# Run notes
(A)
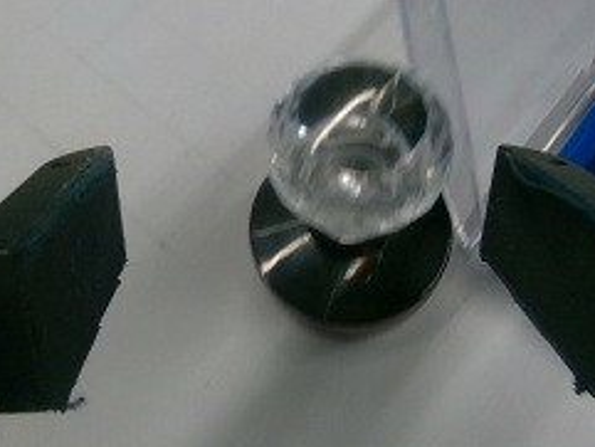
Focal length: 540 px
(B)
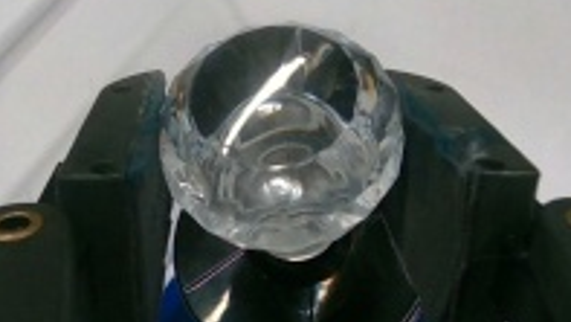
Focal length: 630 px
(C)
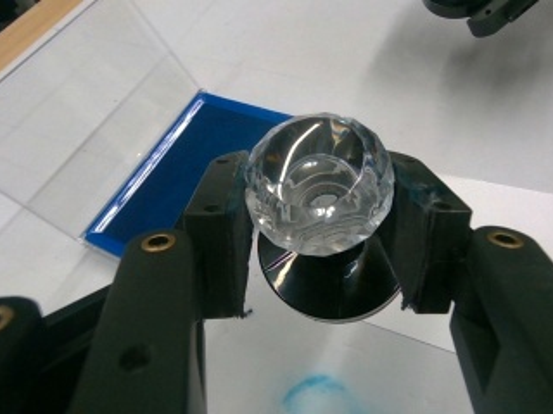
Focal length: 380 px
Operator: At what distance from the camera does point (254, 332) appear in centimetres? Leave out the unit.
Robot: 20.0
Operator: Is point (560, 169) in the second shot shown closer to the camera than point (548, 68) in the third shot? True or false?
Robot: true
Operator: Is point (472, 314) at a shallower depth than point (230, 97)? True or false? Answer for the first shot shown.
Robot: true
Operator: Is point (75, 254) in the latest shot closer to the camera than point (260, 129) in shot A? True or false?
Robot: false
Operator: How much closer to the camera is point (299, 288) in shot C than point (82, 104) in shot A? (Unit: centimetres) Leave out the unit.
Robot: 6.6
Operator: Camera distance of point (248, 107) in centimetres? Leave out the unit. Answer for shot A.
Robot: 18.1
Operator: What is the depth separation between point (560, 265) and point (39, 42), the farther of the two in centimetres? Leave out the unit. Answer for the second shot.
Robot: 19.2
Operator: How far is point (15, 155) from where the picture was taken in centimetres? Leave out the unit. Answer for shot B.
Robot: 23.7
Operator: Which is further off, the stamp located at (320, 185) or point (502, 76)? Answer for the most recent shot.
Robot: point (502, 76)
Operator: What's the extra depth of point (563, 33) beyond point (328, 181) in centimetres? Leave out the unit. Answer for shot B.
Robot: 15.8
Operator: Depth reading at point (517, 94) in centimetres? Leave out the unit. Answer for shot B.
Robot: 23.7
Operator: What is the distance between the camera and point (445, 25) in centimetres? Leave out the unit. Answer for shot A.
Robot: 18.7
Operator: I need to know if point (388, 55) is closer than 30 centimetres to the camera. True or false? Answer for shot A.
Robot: true
